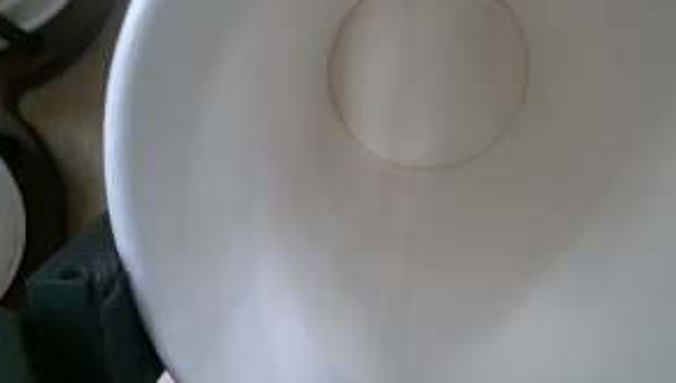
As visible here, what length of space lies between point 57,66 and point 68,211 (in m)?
0.053

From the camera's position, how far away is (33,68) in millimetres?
181

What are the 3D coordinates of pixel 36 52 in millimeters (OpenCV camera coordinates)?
(-107, -49, 180)

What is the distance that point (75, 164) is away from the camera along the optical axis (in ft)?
0.617

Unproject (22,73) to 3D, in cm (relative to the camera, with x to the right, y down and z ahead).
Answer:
(-11.2, -4.2, 18.1)

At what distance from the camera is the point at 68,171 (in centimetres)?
18.8

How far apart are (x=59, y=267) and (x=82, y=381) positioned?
0.044 ft

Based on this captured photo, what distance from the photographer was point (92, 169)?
0.188 m

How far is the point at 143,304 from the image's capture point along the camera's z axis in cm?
6.3

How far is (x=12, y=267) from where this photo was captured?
0.166 metres

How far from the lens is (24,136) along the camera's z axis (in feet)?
0.586

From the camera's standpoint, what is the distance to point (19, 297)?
0.170 metres

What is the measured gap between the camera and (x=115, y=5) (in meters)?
0.196

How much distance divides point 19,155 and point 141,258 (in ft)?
0.473

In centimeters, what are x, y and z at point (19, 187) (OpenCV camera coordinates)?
(-10.8, -0.1, 17.4)
